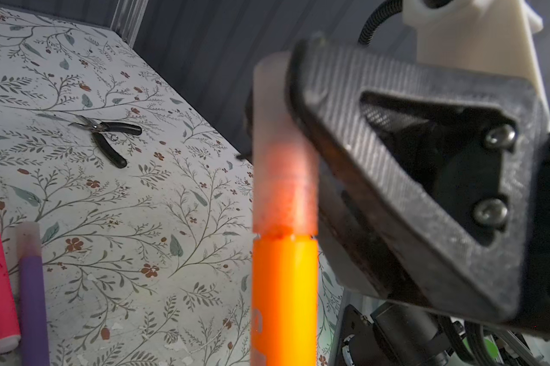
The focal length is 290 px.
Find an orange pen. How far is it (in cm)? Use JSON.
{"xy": [284, 259], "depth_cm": 6.0}
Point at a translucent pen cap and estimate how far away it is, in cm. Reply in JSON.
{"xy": [29, 243], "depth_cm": 25.0}
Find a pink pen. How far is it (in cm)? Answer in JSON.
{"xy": [1, 309], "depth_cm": 21.0}
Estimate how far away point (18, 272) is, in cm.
24.2
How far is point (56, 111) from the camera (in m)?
0.383
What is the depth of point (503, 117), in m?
0.082
